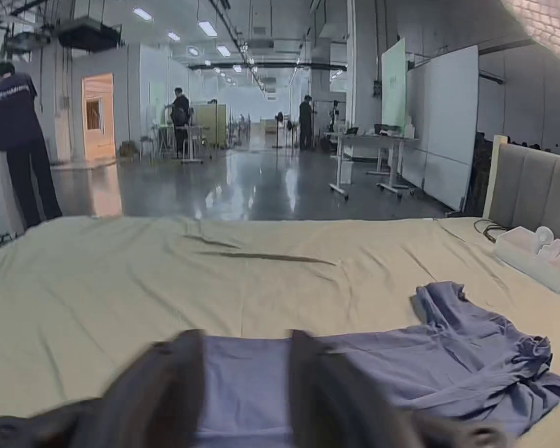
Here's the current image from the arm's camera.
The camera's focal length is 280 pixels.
Question: In this picture, how far from the camera is point (345, 187) in metres?
Answer: 3.73 metres

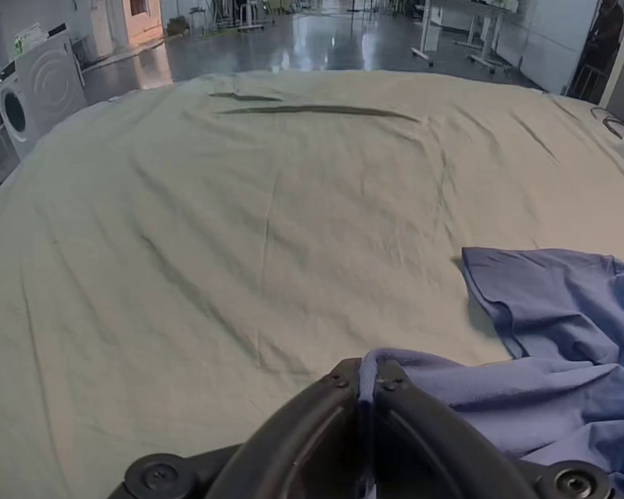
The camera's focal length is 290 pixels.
Question: In this picture, how far from the camera is point (473, 135) in metres?
Answer: 0.43 metres

